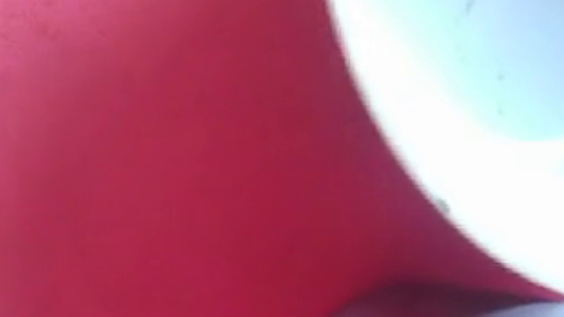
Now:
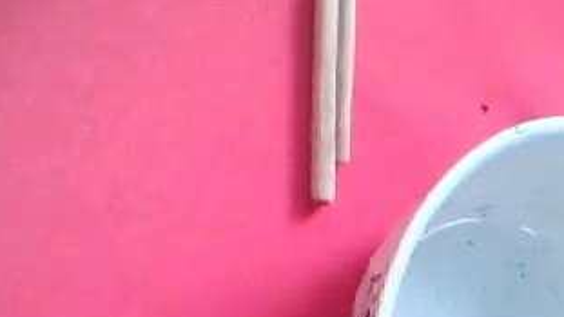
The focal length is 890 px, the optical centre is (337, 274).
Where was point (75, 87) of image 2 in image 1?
out of view
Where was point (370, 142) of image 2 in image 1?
out of view
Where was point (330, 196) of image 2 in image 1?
out of view
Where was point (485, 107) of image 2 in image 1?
out of view
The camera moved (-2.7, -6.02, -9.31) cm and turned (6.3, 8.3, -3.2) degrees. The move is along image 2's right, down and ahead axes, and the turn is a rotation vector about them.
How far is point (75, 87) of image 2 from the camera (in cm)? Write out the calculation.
Match in image 1: out of view, so can't triangulate
Estimated depth: about 22.9 cm
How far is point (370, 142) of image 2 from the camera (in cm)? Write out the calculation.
Match in image 1: out of view, so can't triangulate
Estimated depth: about 27.4 cm
